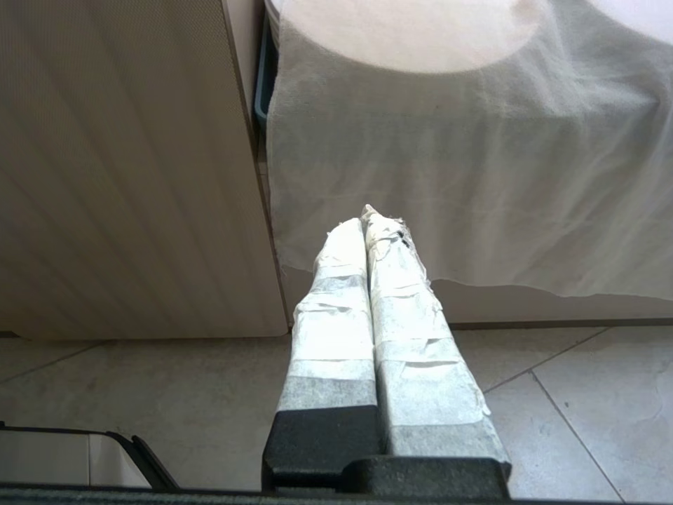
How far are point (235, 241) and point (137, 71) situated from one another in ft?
0.666

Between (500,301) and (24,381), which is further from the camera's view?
(24,381)

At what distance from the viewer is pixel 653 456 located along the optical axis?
631mm

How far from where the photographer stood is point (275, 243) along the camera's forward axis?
1.556 ft

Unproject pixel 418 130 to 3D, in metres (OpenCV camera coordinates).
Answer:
(0.065, -0.097, 0.361)

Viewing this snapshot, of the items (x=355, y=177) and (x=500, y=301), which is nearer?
(x=355, y=177)

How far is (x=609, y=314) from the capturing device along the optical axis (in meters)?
0.669

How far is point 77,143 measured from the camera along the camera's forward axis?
340 mm

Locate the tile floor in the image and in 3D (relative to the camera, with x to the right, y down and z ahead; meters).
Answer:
(613, 400), at (0.415, 0.222, 0.672)

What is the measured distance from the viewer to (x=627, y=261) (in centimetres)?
51.1

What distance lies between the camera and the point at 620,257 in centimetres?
50.0

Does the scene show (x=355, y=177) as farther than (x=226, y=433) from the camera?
No

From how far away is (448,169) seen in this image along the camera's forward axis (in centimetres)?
39.0

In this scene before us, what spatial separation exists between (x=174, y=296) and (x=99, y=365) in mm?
253

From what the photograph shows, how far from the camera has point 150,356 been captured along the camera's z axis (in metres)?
0.706

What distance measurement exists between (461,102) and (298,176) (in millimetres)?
146

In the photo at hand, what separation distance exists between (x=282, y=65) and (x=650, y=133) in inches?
12.22

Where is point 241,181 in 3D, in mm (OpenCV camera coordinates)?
(-82, -60, 382)
